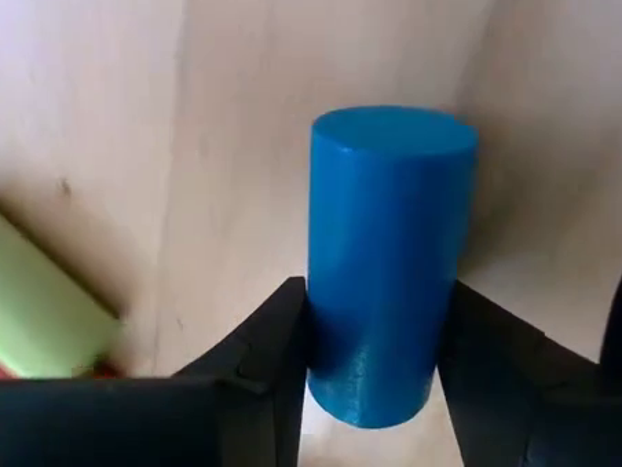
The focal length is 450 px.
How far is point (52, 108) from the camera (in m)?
0.12
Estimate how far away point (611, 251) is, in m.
0.10
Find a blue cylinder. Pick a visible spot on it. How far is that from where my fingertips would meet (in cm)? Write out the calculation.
Where the fingertips would meet: pixel (359, 301), depth: about 11.0 cm
Blue cylinder: pixel (391, 152), depth: about 6.9 cm
Ahead = object depth - fingertip depth = 6.9 - 11.0 = -4.1 cm
Right of the fingertips: about 0.1 cm
Down from the fingertips: about -3.0 cm
Distance = sqrt(ahead^2 + right^2 + down^2) = sqrt((-4.1)^2 + 0.1^2 + (-3.0)^2) = 5.1 cm
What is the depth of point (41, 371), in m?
0.13
